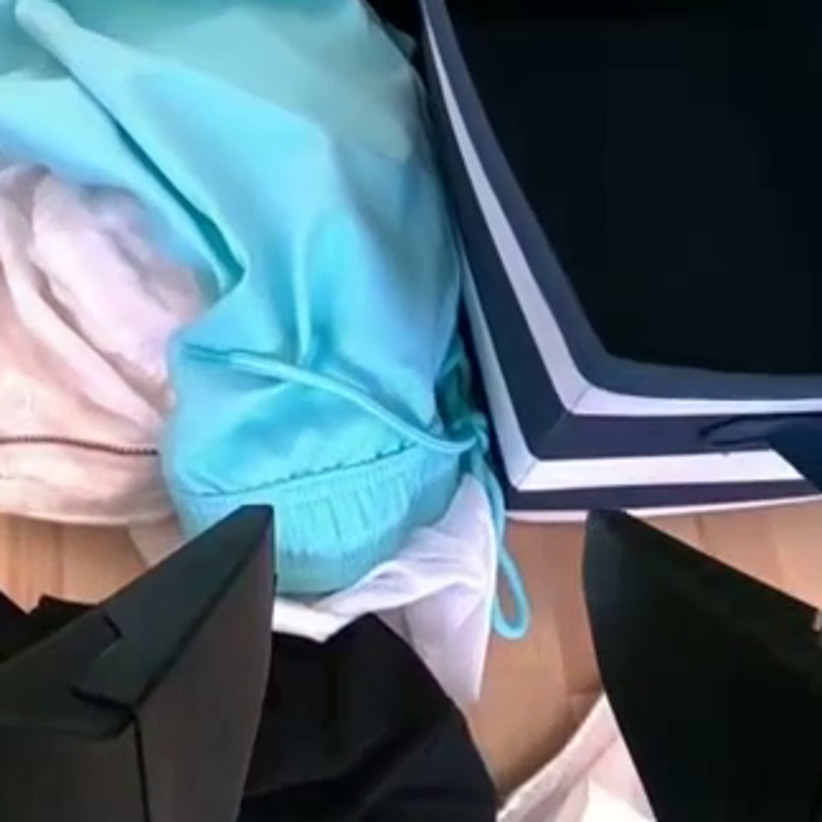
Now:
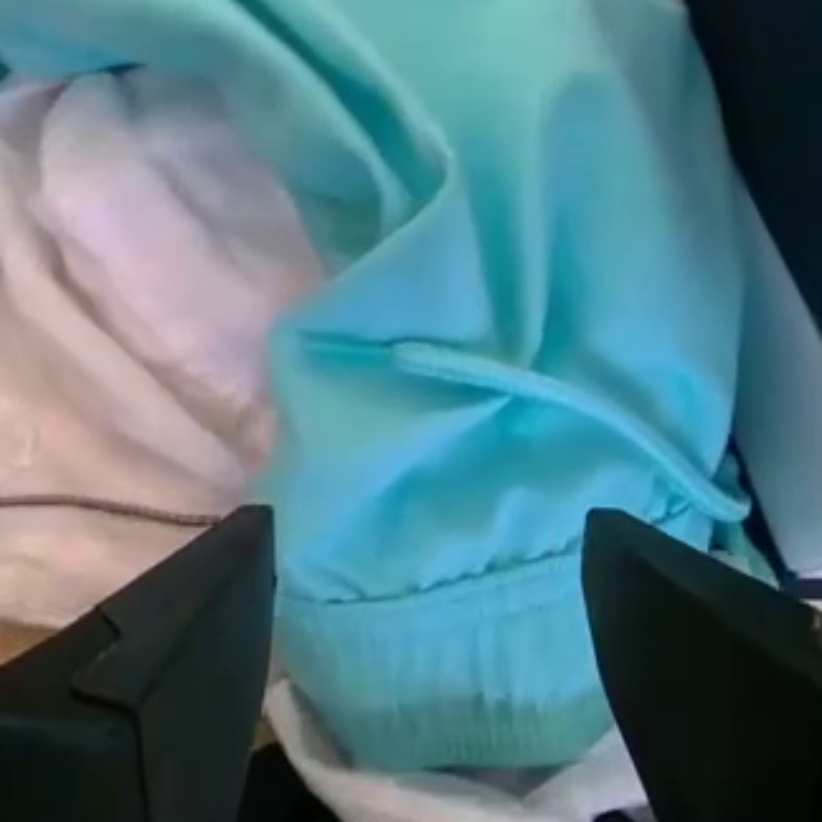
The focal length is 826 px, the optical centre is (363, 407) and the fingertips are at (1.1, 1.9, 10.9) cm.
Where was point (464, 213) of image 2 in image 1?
[263, 285]
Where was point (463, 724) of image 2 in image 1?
[283, 567]
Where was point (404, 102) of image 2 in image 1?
[226, 230]
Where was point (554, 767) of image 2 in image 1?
[336, 590]
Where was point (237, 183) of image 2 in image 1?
[157, 245]
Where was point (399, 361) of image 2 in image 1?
[233, 363]
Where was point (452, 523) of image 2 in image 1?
[271, 451]
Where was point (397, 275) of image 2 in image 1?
[228, 317]
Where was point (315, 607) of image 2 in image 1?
[196, 498]
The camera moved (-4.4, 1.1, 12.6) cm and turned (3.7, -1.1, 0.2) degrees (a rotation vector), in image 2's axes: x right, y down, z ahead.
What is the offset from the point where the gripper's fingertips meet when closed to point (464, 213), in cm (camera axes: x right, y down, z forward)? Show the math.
In image 1: (263, 285)
Lens distortion: small
Without the rotation = (263, 285) rotated by (-3.7, 1.1, -0.2) degrees = (279, 340)
Shift in x = 279 - 464 = -185 px
Pixels from centre = 279 - 363 = -84 px
Depth = (focal length * move right - pixels from centre * move ahead) / shift = (826 * (-4.4) - (-84) * 12.6) / (-185) = (-3634.4 - (-1058.4)) / (-185) = -2576 / (-185) = 13.9 cm
Right of the camera = (x - centre x) * depth / focal length = (464 - 363) * 13.9 / 826 = 1.7 cm
Down from the camera = (y - centre y) * depth / focal length = (213 - 407) * 13.9 / 826 = -3.3 cm
Offset = (right, down, depth) - fingertips = (1.7, -3.3, 13.9) - (1.1, 1.9, 10.9) = (0.6, -5.2, 3.0) cm
Between the fingers? no
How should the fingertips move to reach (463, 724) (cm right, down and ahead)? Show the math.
In image 1: (283, 567)
Lens distortion: small
Without the rotation = (283, 567) rotated by (-3.7, 1.1, -0.2) degrees = (299, 623)
Shift in x = 299 - 463 = -164 px
Pixels from centre = 299 - 363 = -64 px
Depth = (focal length * move right - pixels from centre * move ahead) / shift = (826 * (-4.4) - (-64) * 12.6) / (-164) = (-3634.4 - (-806.4)) / (-164) = -2828 / (-164) = 17.2 cm
Right of the camera = (x - centre x) * depth / focal length = (463 - 363) * 17.2 / 826 = 2.1 cm
Down from the camera = (y - centre y) * depth / focal length = (724 - 407) * 17.2 / 826 = 6.6 cm
Offset = (right, down, depth) - fingertips = (2.1, 6.6, 17.2) - (1.1, 1.9, 10.9) = (1.0, 4.7, 6.3) cm
Between the fingers? no
